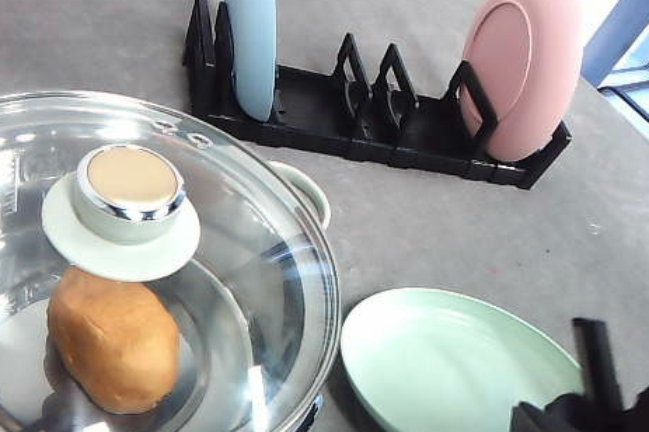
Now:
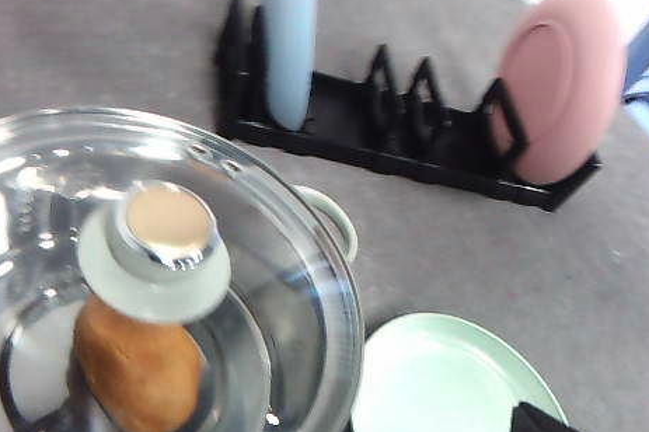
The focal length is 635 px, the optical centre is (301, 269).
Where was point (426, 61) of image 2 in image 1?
[391, 47]
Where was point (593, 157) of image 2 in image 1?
[562, 130]
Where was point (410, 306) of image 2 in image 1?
[391, 284]
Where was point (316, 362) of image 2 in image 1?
[294, 327]
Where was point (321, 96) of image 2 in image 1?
[289, 88]
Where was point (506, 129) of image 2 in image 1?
[474, 110]
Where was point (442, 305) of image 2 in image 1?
[423, 282]
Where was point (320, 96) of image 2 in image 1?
[288, 88]
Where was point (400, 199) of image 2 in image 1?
[375, 184]
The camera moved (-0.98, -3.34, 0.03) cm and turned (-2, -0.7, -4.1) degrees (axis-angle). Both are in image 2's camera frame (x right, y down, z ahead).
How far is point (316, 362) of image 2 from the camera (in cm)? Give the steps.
Same point in image 1: (294, 327)
Lens distortion: small
Corrected for the turn = (294, 327) rotated by (2, 0.7, 4.1) degrees = (298, 304)
Shift in y = 304 - 362 = -58 px
Pixels from centre = 304 - 269 = 35 px
Depth = (focal length × move down - pixels from centre × move ahead) / shift = (635 × (-3.34) - 35 × 0.03) / (-58) = (-2120.9 - 1.05) / (-58) = -2121.95 / (-58) = 36.6 cm
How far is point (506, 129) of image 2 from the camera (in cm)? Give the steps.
Same point in image 1: (474, 110)
Lens distortion: small
Corrected for the turn = (474, 110) rotated by (2, 0.7, 4.1) degrees = (496, 99)
Shift in y = 99 - 129 = -30 px
Pixels from centre = 99 - 269 = -170 px
Depth = (focal length × move down - pixels from centre × move ahead) / shift = (635 × (-3.34) - (-170) × 0.03) / (-30) = (-2120.9 - (-5.1)) / (-30) = -2115.8 / (-30) = 70.5 cm
